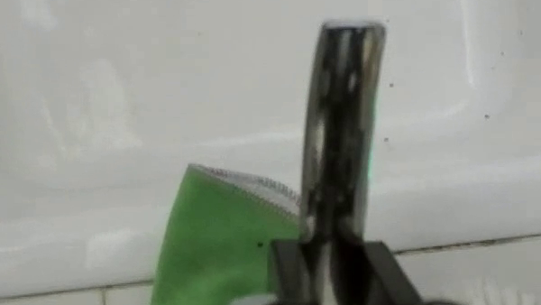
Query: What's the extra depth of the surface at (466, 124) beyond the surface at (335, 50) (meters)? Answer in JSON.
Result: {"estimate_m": 0.307}
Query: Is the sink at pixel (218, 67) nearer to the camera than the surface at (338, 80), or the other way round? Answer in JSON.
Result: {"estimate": "surface at (338, 80)"}
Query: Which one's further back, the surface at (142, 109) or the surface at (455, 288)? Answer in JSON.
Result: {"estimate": "surface at (142, 109)"}
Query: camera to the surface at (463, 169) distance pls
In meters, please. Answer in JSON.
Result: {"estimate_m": 0.310}
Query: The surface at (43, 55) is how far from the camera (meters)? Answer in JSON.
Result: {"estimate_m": 0.492}
